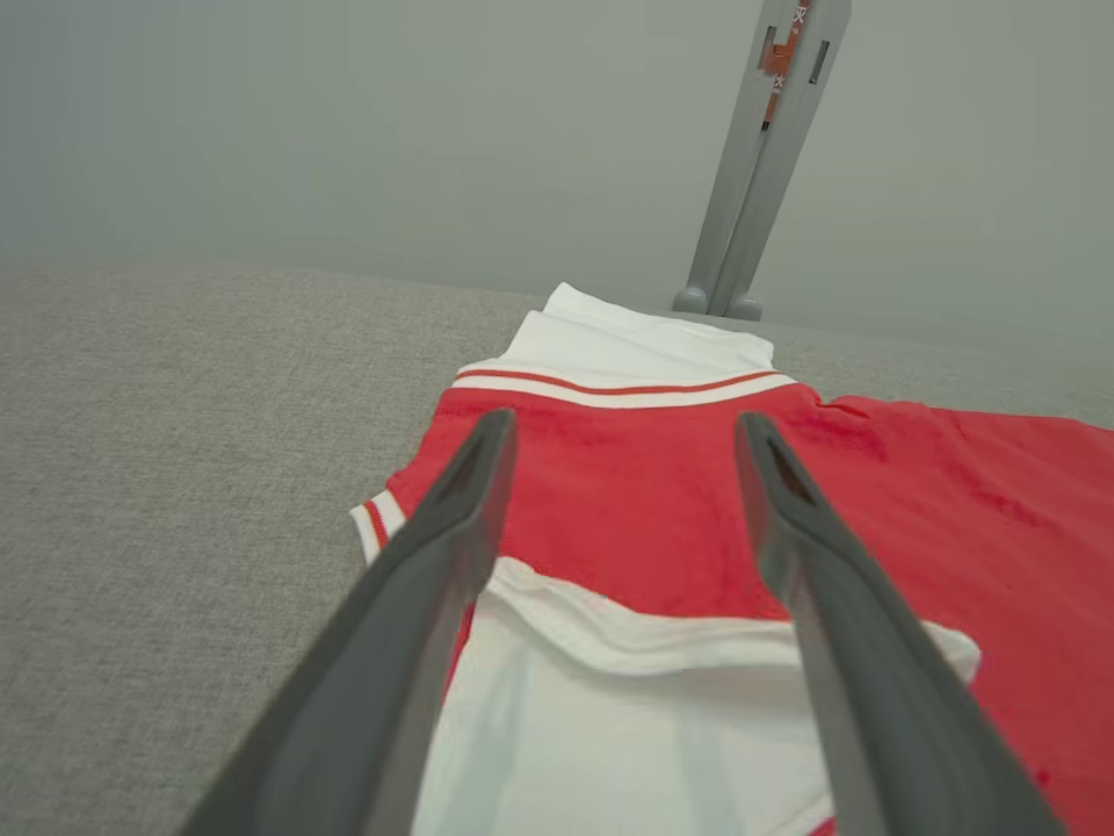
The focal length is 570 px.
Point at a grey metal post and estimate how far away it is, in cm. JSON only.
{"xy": [765, 152], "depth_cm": 56.4}
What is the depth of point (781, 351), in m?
0.33
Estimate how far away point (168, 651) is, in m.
0.15
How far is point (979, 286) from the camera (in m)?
0.66
